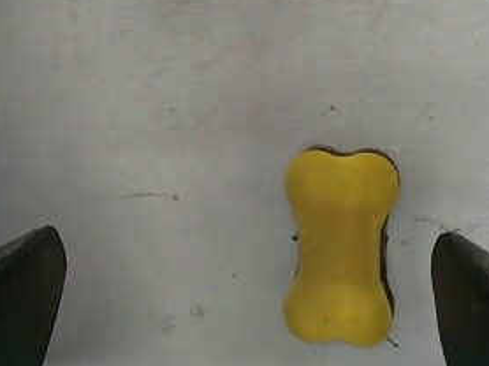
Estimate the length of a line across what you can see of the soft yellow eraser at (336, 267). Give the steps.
Physical size: about 6.9 cm
Opposite edges: (333, 341), (343, 156)
Size in pixels = sqrt((343 - 333)^2 + (341 - 156)^2) = 185 px
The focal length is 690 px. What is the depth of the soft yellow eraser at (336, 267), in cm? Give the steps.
Depth = focal length * physical size / size in pixels = 690 * 6.9 / 185 = 25.7 cm
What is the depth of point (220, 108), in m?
0.267
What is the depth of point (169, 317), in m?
0.288
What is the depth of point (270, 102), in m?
0.262
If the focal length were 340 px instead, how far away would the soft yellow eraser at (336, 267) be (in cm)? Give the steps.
Depth = focal length * physical size / size in pixels = 340 * 6.9 / 185 = 12.7 cm
